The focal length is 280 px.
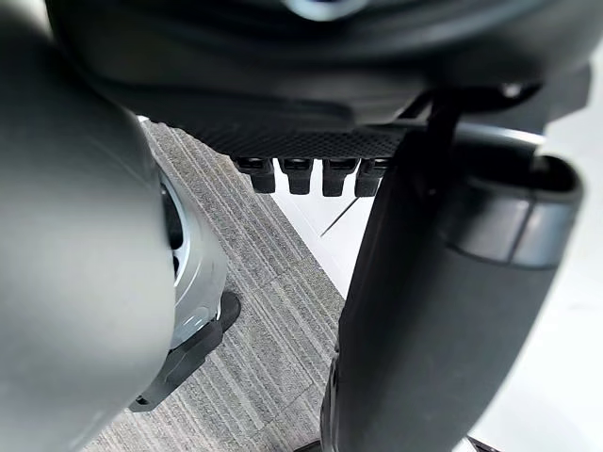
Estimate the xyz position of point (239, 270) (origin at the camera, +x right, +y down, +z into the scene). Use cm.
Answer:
(-15.6, 6.2, 57.8)

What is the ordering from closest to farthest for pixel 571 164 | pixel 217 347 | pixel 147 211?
pixel 571 164
pixel 147 211
pixel 217 347

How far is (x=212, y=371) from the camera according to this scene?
528 millimetres

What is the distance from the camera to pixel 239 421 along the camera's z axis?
51.9cm

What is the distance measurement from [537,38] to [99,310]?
0.279 ft

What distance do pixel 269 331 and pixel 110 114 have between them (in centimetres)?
54.9

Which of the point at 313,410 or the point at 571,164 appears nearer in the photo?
the point at 571,164

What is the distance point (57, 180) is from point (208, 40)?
0.035 m

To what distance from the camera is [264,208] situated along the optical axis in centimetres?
61.9

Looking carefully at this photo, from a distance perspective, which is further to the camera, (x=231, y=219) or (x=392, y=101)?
(x=231, y=219)

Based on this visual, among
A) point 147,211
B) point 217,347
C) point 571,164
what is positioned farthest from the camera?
point 217,347

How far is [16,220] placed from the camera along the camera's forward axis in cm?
4.2

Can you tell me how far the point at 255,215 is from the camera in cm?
61.1

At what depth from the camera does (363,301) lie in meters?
0.051

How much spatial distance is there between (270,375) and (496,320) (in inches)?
22.57

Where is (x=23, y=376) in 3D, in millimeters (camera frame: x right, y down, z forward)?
(-47, 22, 44)

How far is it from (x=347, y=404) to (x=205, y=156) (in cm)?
65.4

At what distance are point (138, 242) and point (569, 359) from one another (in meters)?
0.318

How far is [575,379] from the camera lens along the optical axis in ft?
0.781

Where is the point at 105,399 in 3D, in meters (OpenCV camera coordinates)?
(-0.046, 0.035, 0.061)

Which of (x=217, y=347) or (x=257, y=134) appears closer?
(x=257, y=134)

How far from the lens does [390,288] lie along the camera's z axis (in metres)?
0.045

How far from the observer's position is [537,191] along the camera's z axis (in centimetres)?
3.6
